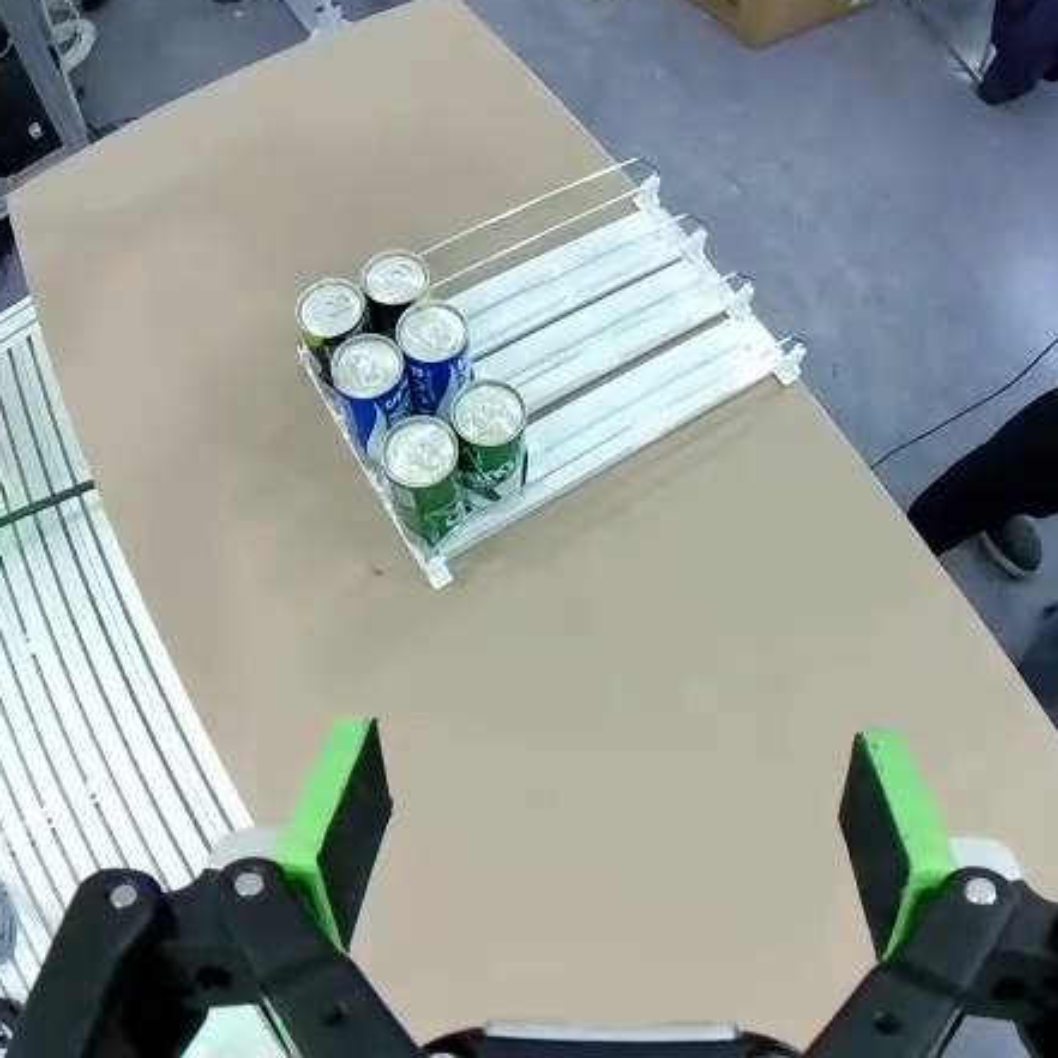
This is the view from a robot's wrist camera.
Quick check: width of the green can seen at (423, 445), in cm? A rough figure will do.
5cm
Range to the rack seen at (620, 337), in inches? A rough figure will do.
30in
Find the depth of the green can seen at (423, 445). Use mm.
564mm
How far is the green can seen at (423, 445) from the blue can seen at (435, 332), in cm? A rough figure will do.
9cm
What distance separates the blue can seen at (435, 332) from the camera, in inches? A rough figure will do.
23in
